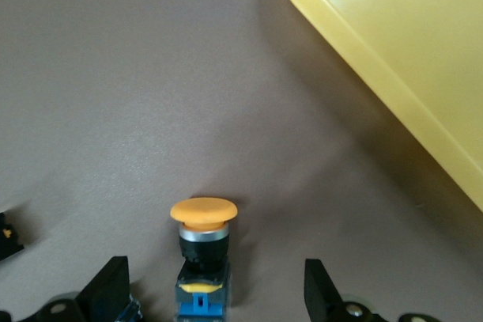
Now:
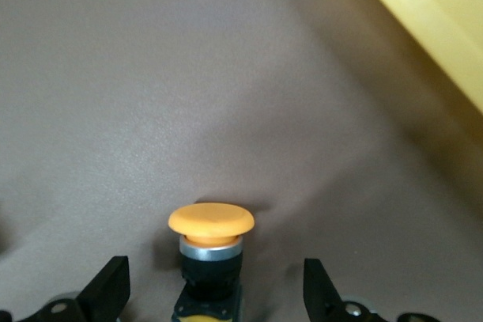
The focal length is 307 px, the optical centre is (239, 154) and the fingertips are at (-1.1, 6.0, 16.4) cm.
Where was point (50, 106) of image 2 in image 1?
[67, 122]
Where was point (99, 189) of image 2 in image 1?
[111, 189]
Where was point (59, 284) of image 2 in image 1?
[80, 268]
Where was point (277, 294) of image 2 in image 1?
[259, 269]
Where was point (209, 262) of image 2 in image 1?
[203, 243]
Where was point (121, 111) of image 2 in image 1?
[127, 125]
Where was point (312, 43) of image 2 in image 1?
[280, 68]
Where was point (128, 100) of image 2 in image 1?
[133, 116]
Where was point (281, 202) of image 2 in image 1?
[259, 196]
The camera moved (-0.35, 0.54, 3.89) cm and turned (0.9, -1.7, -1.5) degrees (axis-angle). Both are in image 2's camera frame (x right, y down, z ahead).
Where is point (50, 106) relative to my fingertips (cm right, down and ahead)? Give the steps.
Same point in image 1: (67, 122)
Lens distortion: small
Corrected for the turn = (67, 122) rotated by (-0.9, 1.7, 1.5) degrees = (80, 123)
Shift in x = 80 − 50 = 30 px
Pixels from centre = 80 − 239 = -159 px
Depth = (focal length × move right − pixels from centre × move ahead) / shift = (307 × (-0.35) − (-159) × 3.89) / 30 = (-107.45 − (-618.51)) / 30 = 511.06 / 30 = 17.0 cm
Right of the camera ≈ -10.6 cm
Down from the camera ≈ -2.7 cm
From the fingertips = (right, down, depth) − fingertips = (-10.6, -2.7, 17.0) − (-1.1, 6.0, 16.4) = (-9.5, -8.7, 0.6) cm
Between the fingers? no
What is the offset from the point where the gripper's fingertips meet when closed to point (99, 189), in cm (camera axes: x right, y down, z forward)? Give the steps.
Same point in image 1: (111, 189)
Lens distortion: small
Corrected for the turn = (111, 189) rotated by (-0.9, 1.7, 1.5) degrees = (120, 190)
Shift in x = 120 − 99 = 21 px
Pixels from centre = 120 − 239 = -119 px
Depth = (focal length × move right − pixels from centre × move ahead) / shift = (307 × (-0.35) − (-119) × 3.89) / 21 = (-107.45 − (-462.91)) / 21 = 355.46 / 21 = 16.9 cm
Right of the camera ≈ -7.9 cm
Down from the camera ≈ 1.9 cm
From the fingertips = (right, down, depth) − fingertips = (-7.9, 1.9, 16.9) − (-1.1, 6.0, 16.4) = (-6.8, -4.1, 0.5) cm
Between the fingers? no
